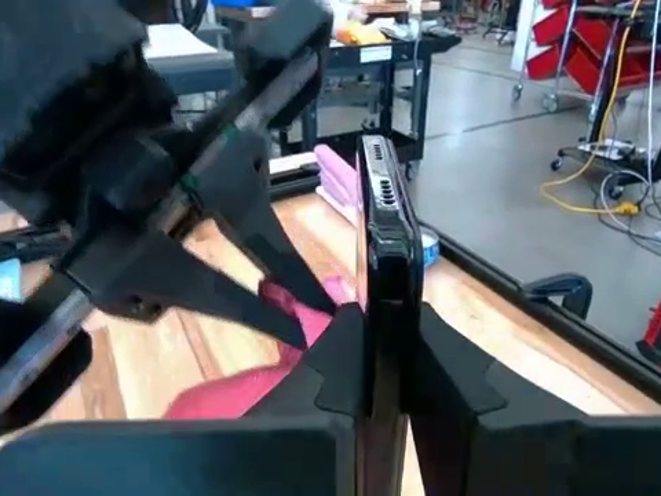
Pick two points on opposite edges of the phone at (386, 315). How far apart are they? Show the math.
Physical size: about 1.1 cm
Endpoints: (364, 315), (419, 315)
Size in pixels = 419 - 364 = 55 px
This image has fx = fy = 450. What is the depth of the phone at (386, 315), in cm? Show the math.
Depth = focal length * physical size / size in pixels = 450 * 1.1 / 55 = 9.0 cm
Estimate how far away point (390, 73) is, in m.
3.00
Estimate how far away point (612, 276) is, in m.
2.00
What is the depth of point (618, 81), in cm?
269.5
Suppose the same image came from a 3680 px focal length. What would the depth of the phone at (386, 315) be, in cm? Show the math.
Depth = focal length * physical size / size in pixels = 3680 * 1.1 / 55 = 73.6 cm
